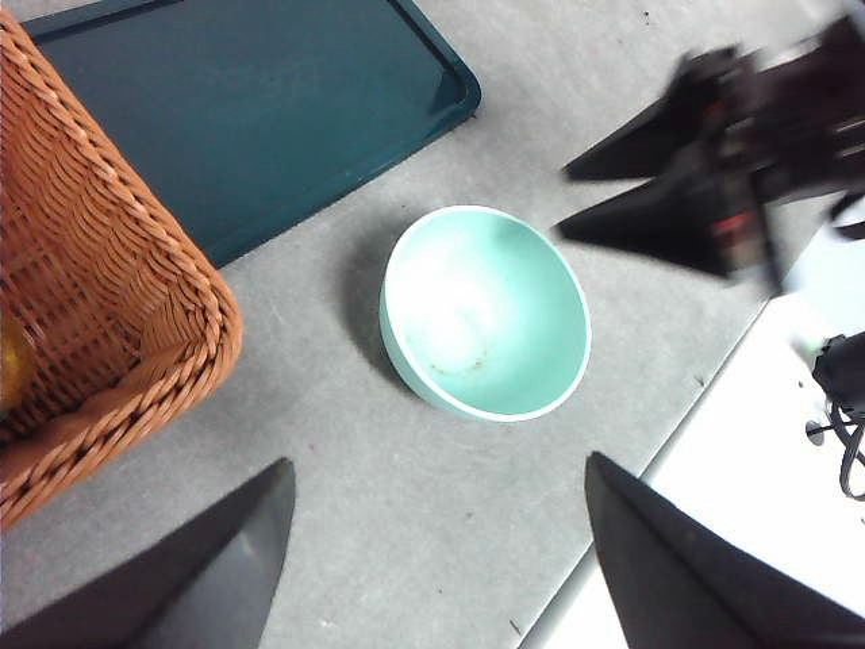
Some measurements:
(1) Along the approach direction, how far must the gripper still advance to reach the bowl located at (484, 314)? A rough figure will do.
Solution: 26 centimetres
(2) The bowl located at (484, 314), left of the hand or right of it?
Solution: right
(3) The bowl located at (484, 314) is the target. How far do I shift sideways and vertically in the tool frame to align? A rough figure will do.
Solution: 3 centimetres to the right, then 6 centimetres down
